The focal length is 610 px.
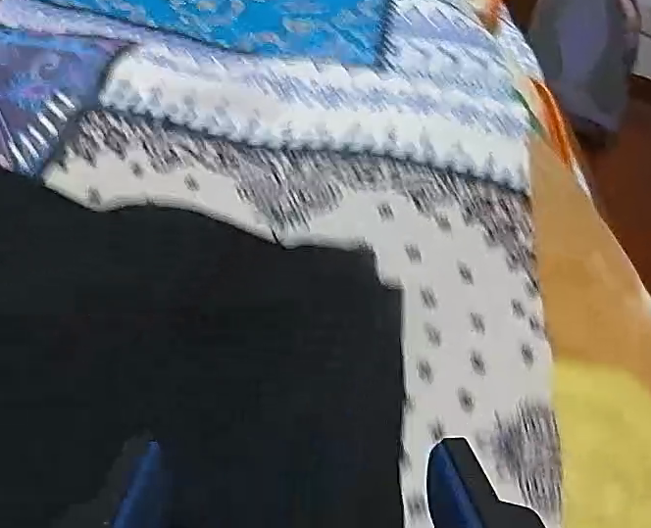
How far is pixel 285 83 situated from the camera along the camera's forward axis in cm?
32.3

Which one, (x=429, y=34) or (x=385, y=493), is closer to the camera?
(x=385, y=493)

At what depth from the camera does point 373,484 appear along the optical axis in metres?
0.179

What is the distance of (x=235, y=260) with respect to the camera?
22.6 cm

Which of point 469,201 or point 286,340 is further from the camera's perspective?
point 469,201

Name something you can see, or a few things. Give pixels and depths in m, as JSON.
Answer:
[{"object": "backpack", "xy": [595, 49], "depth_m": 1.266}]

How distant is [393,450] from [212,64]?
9.62 inches

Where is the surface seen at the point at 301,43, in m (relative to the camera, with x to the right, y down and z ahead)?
(-0.015, -0.150, 0.392)

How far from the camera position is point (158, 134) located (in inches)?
11.21

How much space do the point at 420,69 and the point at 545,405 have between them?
24.8cm

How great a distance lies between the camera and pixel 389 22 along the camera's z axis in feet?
1.389

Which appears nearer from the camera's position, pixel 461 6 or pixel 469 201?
pixel 469 201

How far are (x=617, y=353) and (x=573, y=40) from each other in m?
1.282

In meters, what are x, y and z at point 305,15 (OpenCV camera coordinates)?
(-0.013, -0.185, 0.422)

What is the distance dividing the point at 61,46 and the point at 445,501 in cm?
31.0

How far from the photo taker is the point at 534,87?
1.467ft

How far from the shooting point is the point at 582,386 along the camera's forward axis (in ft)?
0.749

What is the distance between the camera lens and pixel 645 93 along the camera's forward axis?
1638 mm
